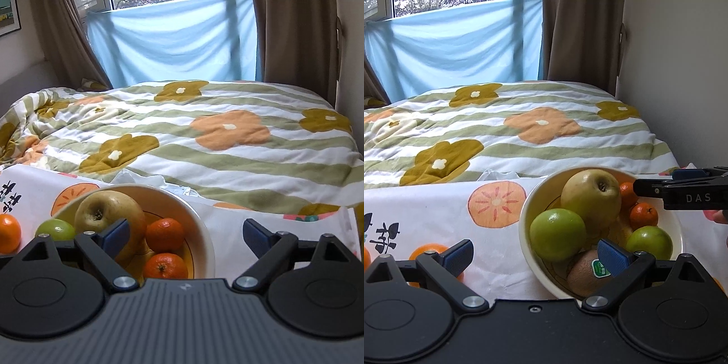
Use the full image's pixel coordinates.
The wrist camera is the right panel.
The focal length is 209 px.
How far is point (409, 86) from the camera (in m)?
1.196
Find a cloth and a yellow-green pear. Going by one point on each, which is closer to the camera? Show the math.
Cloth: at (427, 213), depth ≈ 26.6 cm
Yellow-green pear: at (591, 196), depth ≈ 21.0 cm
Compare the depths: 21.0 < 26.6
Closer: yellow-green pear
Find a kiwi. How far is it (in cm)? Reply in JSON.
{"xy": [583, 276], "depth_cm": 17.3}
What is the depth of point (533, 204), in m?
0.242
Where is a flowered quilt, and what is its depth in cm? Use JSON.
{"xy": [511, 132], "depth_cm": 73.2}
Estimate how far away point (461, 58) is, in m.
1.156
